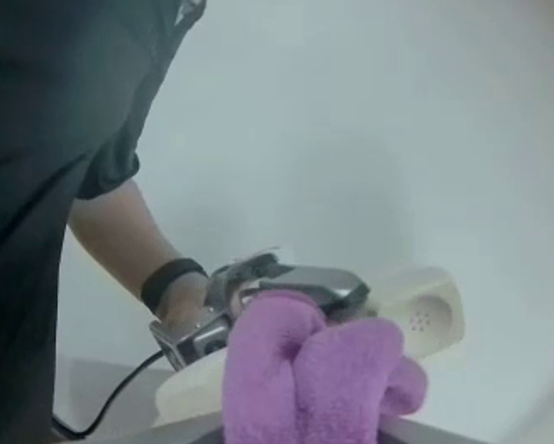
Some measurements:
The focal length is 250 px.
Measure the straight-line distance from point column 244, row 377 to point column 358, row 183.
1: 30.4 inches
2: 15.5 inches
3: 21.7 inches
3

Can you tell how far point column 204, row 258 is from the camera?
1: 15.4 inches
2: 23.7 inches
2

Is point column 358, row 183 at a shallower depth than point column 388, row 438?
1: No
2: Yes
1

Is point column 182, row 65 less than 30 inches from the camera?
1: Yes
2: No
1

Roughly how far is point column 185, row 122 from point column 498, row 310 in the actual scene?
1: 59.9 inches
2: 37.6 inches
2

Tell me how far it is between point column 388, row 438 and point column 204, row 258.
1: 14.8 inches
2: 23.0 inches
2

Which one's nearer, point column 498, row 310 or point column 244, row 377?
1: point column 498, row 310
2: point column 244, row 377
2

